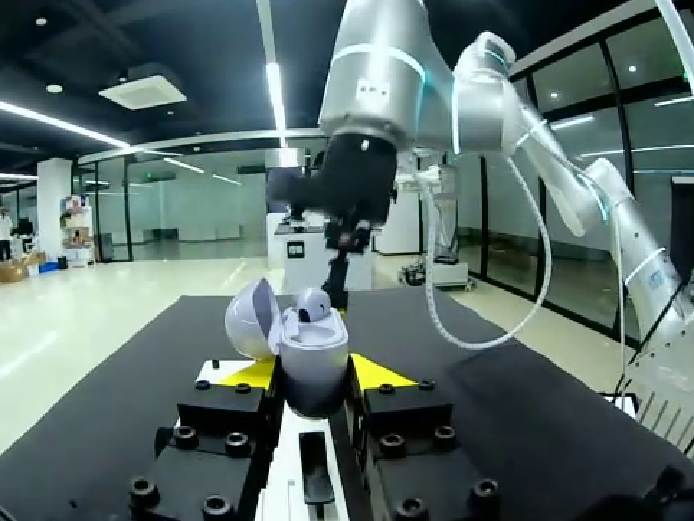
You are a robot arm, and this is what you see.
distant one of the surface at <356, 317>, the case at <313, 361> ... The surface at <356, 317>.
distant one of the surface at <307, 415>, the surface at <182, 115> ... The surface at <182, 115>.
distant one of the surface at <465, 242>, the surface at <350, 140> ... The surface at <465, 242>.
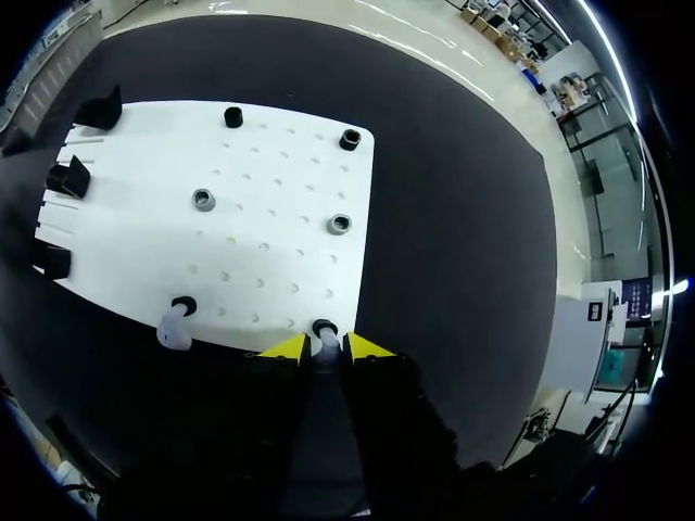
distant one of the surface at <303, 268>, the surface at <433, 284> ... The surface at <433, 284>.
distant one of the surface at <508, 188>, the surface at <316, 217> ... The surface at <508, 188>.
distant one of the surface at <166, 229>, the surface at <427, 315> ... The surface at <427, 315>.
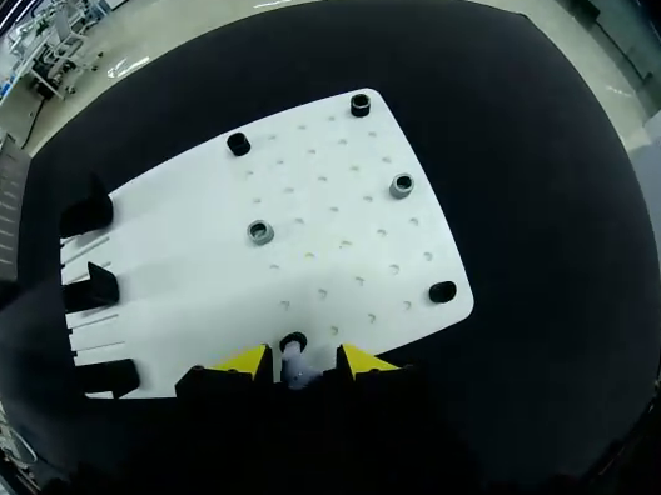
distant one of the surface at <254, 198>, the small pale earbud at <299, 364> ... The surface at <254, 198>.
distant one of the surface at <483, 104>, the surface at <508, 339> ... The surface at <483, 104>.
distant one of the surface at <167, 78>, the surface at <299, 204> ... The surface at <167, 78>.
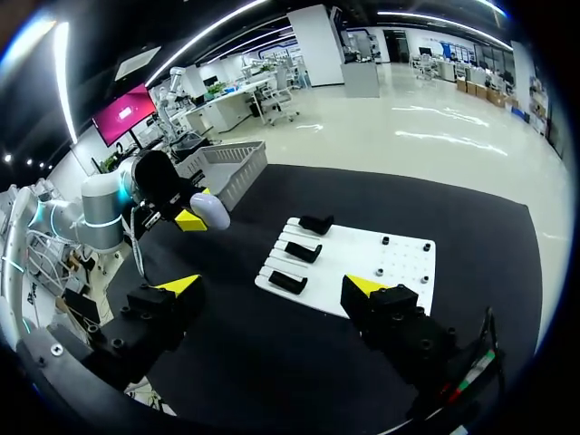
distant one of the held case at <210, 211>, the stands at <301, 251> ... The stands.
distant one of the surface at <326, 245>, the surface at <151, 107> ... The surface at <151, 107>.
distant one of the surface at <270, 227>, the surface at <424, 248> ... The surface at <270, 227>.
